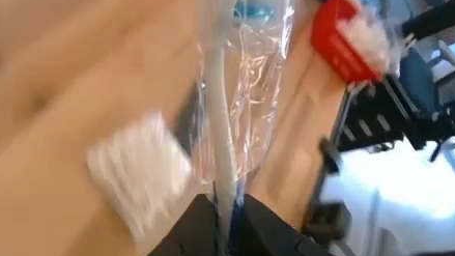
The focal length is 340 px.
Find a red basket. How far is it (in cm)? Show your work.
Pixel: (338, 8)
Opposite edges: (326, 1), (353, 81)
Span in pixels = √((353 - 326)² + (81 - 1)²) = 84 px
Physical span ≈ 15.2 cm
Depth = focal length · physical span / span in pixels = 340 · 15.2 / 84 = 61.5 cm
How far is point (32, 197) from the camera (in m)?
0.26
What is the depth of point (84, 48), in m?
0.32
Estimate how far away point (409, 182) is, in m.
2.87
